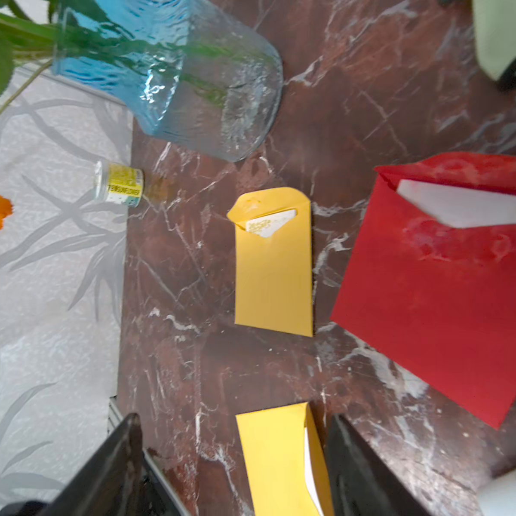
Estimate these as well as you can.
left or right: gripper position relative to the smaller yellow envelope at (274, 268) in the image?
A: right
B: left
B
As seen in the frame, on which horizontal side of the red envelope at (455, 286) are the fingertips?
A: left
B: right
A
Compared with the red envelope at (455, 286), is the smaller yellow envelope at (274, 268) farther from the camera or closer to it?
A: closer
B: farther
B
